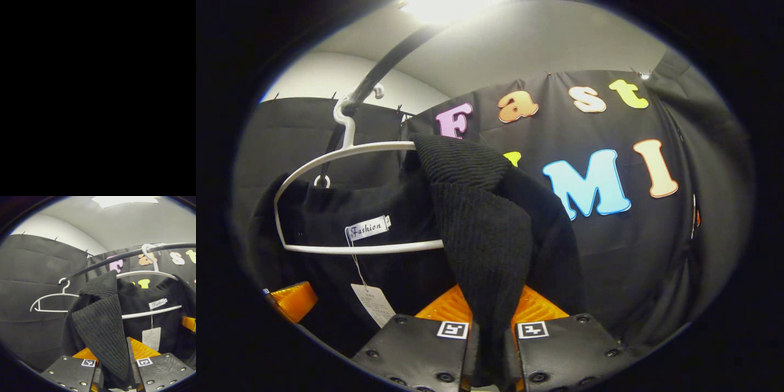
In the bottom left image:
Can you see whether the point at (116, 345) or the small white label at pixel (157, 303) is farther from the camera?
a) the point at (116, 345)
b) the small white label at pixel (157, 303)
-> b)
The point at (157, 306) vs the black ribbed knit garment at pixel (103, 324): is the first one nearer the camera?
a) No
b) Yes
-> a)
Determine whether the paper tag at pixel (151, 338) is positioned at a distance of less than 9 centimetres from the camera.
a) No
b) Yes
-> a)
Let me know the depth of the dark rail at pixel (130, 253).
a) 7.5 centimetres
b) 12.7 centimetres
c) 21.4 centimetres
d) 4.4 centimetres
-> c)
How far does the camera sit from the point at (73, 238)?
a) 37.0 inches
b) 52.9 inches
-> b)
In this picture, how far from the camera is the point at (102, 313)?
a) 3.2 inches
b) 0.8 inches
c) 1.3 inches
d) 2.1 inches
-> a)
